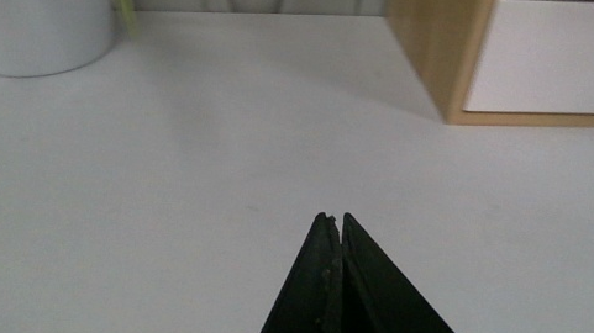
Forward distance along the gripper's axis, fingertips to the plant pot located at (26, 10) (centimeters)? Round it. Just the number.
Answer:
35
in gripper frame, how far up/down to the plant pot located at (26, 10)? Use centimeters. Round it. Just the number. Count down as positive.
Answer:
+5
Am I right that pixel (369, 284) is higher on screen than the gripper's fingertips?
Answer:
no
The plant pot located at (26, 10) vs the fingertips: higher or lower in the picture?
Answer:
higher
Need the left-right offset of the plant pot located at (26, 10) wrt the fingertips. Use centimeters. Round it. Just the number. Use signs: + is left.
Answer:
+23
